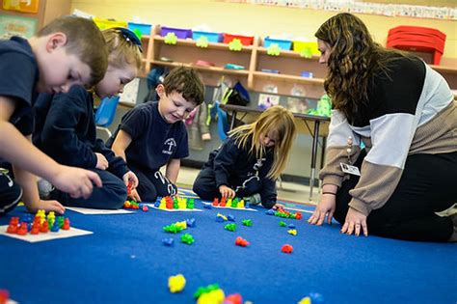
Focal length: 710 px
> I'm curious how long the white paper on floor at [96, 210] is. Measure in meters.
0.25
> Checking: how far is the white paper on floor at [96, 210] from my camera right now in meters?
2.73
